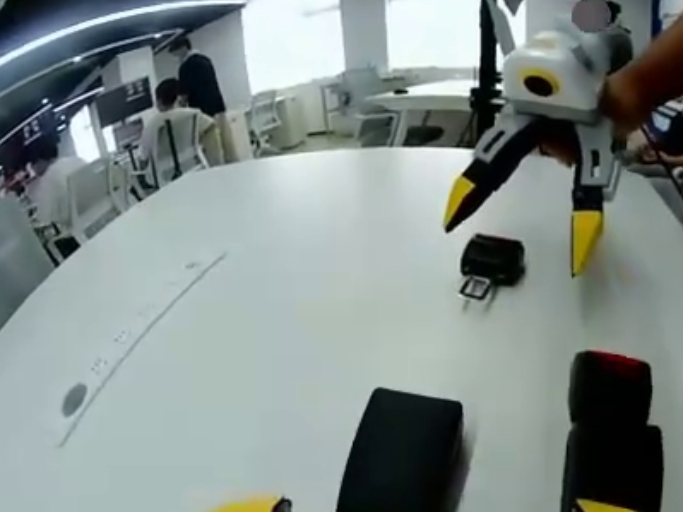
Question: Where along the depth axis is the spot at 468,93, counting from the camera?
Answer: 171.8cm.

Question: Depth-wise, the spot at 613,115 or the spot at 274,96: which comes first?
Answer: Going with the spot at 613,115.

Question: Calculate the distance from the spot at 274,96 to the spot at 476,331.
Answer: Approximately 437.8cm.

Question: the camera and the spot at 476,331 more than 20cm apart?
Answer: yes

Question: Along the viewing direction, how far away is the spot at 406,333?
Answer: Estimated at 25.7cm.

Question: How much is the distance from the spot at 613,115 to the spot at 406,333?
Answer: ~24.3cm

